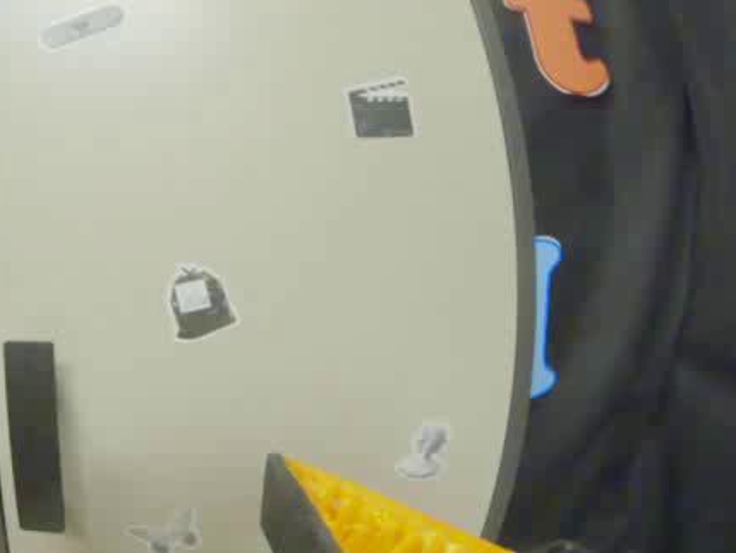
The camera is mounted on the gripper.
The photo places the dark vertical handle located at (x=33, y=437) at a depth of two hundred forty-nine millimetres.
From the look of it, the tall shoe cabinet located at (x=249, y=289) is three hundred millimetres from the camera.
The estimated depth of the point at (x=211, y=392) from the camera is two hundred ninety-three millimetres.
